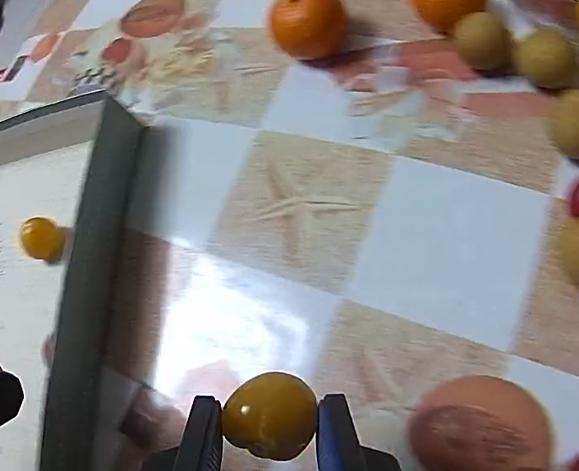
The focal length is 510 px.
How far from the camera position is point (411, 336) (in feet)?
0.570

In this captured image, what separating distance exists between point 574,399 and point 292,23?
0.626 feet

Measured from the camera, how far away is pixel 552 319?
15.9 centimetres

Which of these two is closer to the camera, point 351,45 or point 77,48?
point 351,45

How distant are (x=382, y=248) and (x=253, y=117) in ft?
0.303

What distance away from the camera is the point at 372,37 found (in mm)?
232

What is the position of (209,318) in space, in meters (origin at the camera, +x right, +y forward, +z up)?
(-0.033, 0.203, -0.034)

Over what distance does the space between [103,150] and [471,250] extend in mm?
167

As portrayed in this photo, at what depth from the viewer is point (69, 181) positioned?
260mm

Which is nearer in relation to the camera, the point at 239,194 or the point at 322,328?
the point at 322,328

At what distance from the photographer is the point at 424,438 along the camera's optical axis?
15.8 cm

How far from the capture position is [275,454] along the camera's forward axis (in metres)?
0.113

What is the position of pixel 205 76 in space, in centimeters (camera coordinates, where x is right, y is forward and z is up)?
(-4.4, 25.9, 8.5)

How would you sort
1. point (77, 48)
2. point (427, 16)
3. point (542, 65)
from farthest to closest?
point (77, 48), point (427, 16), point (542, 65)

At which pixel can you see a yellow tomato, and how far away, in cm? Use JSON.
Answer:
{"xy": [268, 415], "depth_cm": 10.7}

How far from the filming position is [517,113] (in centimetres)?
19.2

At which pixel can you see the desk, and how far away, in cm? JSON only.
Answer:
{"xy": [263, 251], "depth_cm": 20.6}

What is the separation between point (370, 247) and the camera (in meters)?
0.192

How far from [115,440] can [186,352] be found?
0.169 feet
